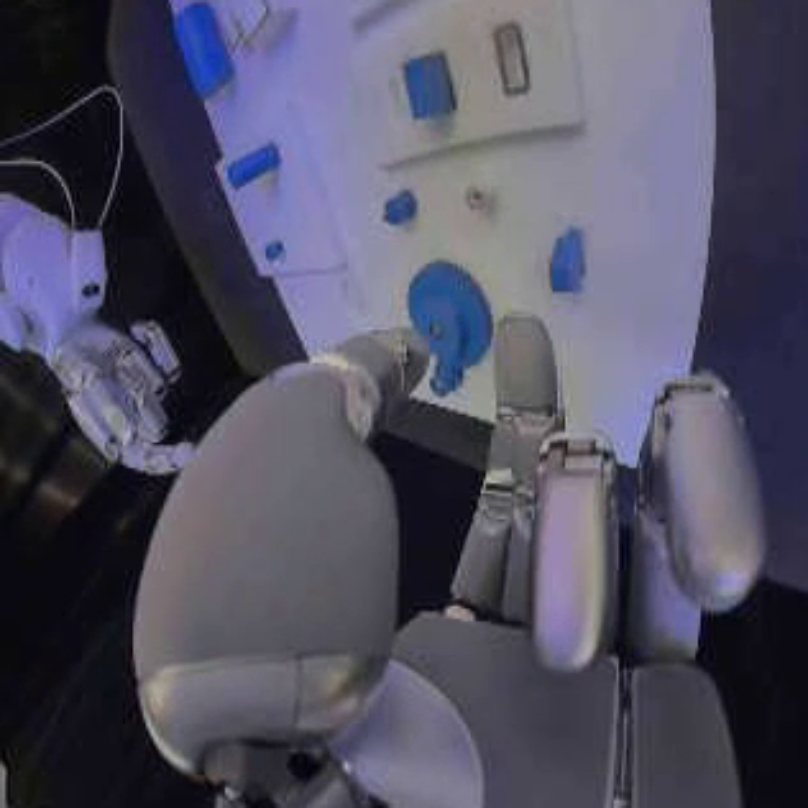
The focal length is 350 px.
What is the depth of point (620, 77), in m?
0.099
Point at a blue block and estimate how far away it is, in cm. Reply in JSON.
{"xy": [430, 95], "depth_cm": 12.6}
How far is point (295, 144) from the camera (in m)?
0.212
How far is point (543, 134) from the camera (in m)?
0.132
